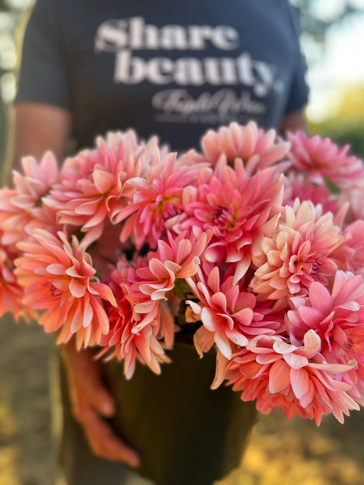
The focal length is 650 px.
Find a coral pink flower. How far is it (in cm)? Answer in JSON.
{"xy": [289, 377], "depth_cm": 54.8}
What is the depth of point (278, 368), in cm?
54.9
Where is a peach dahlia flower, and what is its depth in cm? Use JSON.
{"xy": [63, 288], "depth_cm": 59.3}
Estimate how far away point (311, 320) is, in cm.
55.4
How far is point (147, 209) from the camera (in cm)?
59.9
